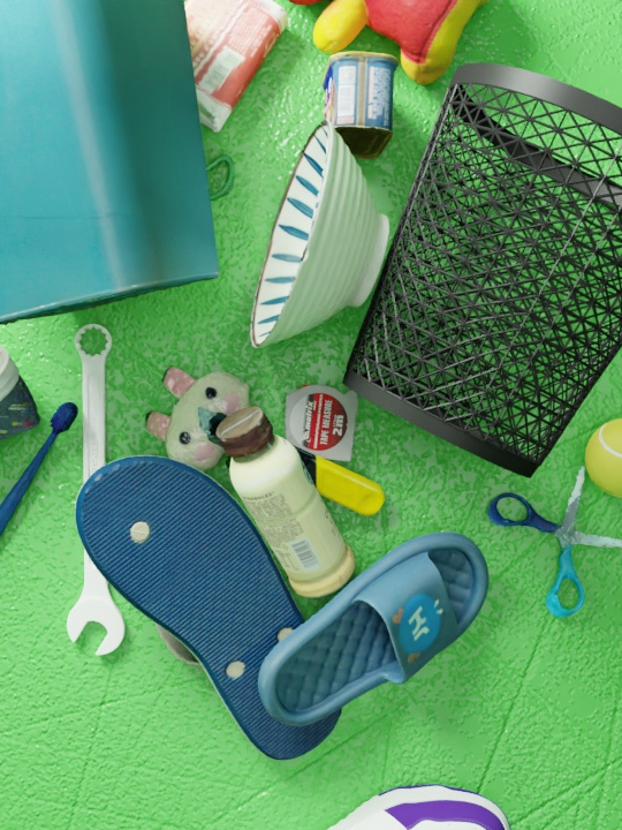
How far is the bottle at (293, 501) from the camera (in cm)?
82.4
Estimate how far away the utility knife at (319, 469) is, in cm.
85.2
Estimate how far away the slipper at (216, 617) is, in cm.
85.6
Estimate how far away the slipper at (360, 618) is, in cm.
84.0
